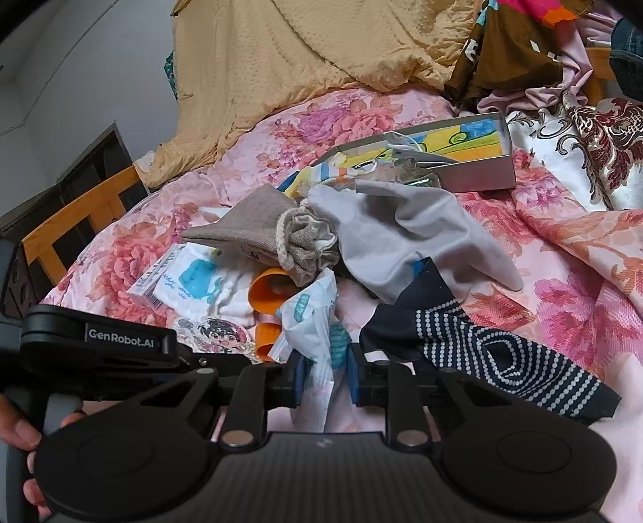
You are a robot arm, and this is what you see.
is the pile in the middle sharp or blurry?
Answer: fairly sharp
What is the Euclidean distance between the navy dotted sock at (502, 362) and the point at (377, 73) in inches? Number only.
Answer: 27.3
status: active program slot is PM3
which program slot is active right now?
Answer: the active program slot is PM3.
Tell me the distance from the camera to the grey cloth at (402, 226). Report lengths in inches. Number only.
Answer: 8.0
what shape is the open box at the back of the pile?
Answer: it's a shallow rectangle.
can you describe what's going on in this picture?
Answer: a black gripper is pointed at a pile of mixed items on a bed with pink floral bedding. the pile has cloth, a drawstring pouch, orange cup-like things, small packets and a patterned dark fabric item, with a shallow box behind it. more fabrics are heaped at the back, and a wooden bed frame shows at the side.
